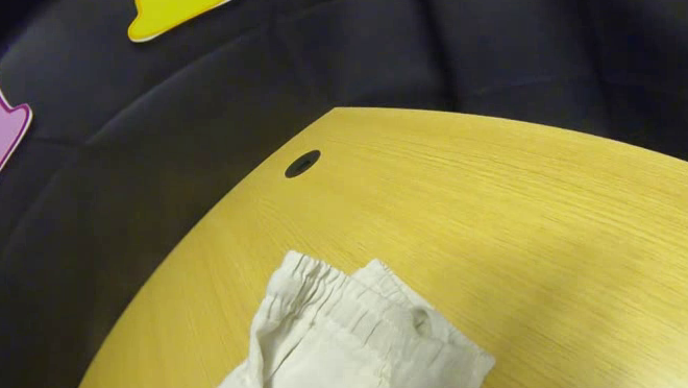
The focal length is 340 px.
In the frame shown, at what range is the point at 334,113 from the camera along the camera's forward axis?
571mm

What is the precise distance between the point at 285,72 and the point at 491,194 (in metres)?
0.43

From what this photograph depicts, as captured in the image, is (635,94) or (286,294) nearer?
(286,294)

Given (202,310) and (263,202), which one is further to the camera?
(263,202)

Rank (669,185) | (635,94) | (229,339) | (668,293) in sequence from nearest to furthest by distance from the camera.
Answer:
(668,293) → (669,185) → (229,339) → (635,94)

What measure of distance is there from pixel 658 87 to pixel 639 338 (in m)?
0.53

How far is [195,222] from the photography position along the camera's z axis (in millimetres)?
514

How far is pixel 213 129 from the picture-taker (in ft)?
1.58

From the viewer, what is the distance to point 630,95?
385mm

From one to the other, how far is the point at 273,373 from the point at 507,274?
0.15 meters

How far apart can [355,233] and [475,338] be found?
0.13 m

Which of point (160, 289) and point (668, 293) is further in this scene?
point (160, 289)

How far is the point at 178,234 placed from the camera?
0.50 meters

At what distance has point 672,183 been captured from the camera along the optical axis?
13.2 cm

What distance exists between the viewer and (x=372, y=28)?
1.691 feet

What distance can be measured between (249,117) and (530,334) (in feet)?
1.66

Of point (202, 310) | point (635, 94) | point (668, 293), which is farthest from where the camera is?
point (635, 94)

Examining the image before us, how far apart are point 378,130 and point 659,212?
31.6 centimetres

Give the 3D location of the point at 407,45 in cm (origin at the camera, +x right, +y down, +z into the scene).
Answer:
(9.1, -30.1, 52.8)

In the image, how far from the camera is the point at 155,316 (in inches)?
13.34

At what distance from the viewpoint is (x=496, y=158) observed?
23.8 centimetres

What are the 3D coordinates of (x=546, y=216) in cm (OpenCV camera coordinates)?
(11.6, 1.0, 16.7)

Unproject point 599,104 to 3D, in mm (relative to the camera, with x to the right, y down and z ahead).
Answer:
(412, -207, 433)
